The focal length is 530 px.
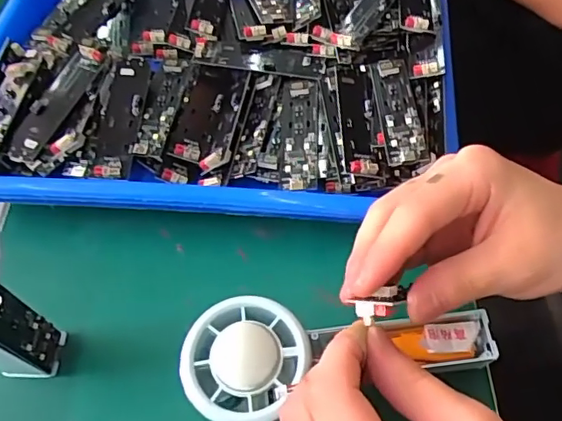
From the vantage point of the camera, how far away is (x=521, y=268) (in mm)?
231

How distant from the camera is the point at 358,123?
33.3cm

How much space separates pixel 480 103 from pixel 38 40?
0.47 metres

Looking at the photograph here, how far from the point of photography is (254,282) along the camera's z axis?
1.076 ft

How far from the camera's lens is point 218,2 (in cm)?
41.4

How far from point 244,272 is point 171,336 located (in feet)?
0.18

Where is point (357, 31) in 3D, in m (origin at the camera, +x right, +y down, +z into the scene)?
(0.053, -0.122, 0.357)

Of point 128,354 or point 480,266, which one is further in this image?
point 128,354

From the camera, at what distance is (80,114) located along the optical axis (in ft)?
1.18

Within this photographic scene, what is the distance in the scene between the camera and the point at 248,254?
336 millimetres

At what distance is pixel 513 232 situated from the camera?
23.2 centimetres

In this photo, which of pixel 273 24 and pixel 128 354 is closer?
pixel 128 354

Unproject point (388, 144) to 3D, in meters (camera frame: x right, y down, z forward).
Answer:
(0.064, -0.040, 0.314)

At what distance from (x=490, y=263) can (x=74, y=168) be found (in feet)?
0.81

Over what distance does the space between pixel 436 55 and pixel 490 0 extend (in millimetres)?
285

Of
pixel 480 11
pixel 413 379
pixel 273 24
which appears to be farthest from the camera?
pixel 480 11

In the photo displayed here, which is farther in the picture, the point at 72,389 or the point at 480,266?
the point at 72,389

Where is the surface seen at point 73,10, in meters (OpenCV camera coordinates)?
(-0.166, -0.161, 0.434)

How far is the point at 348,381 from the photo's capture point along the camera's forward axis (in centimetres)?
19.6

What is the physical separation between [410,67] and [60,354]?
0.28 meters

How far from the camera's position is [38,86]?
378mm

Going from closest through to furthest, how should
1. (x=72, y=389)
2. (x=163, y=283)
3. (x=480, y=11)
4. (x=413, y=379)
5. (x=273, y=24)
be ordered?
1. (x=413, y=379)
2. (x=72, y=389)
3. (x=163, y=283)
4. (x=273, y=24)
5. (x=480, y=11)

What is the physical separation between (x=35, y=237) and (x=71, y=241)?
2.5cm
